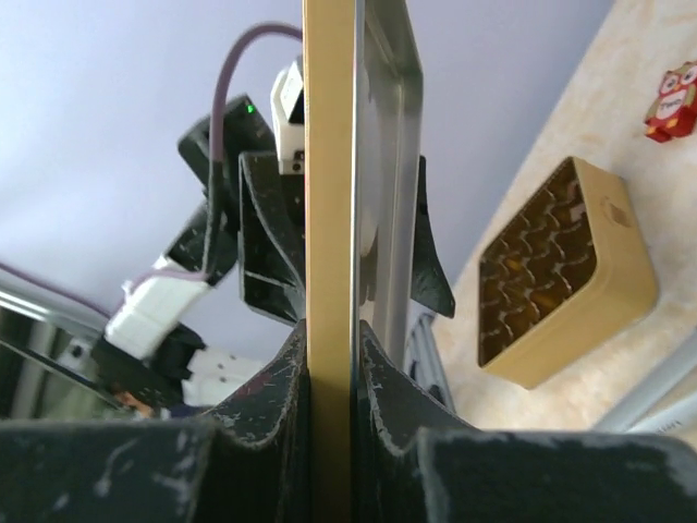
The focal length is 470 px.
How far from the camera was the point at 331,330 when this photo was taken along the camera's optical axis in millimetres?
99

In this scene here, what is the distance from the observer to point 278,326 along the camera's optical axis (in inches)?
35.65

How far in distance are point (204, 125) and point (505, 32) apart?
1.817 feet

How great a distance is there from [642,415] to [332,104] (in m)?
0.364

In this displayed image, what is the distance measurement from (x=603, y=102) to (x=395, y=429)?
62.9 centimetres

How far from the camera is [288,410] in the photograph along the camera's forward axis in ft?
0.259

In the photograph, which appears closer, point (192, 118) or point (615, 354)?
point (615, 354)

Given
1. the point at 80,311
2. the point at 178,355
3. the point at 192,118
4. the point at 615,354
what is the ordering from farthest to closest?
the point at 80,311, the point at 192,118, the point at 178,355, the point at 615,354

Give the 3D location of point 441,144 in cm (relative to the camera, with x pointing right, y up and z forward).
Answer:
(15.4, 19.3, 77.8)

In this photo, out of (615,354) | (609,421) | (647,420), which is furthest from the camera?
(615,354)

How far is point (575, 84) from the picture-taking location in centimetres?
66.7

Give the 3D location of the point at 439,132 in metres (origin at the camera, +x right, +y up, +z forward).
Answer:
(0.149, 0.211, 0.771)

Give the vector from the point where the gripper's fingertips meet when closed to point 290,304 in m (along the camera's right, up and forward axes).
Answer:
(-0.032, -0.004, 0.136)

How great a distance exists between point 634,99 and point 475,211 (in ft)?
1.089

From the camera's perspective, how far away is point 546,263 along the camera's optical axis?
1.504 feet

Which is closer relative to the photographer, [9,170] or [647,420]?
[647,420]

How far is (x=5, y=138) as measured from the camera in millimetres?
809

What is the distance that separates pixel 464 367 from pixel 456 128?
383mm

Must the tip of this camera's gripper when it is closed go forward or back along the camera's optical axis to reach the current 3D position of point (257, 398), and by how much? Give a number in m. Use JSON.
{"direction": "back", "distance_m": 0.065}

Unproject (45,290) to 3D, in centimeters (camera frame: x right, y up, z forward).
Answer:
(-60.0, -5.7, 92.5)

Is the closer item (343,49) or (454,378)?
(343,49)

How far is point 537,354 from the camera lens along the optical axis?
17.24 inches

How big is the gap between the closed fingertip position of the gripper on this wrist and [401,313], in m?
0.099

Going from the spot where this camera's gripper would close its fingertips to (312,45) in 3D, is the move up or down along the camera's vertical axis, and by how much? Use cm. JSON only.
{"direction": "up", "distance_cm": 6.3}

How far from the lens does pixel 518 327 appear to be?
0.458 meters

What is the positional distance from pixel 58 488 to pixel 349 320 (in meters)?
0.071

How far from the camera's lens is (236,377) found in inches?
22.94
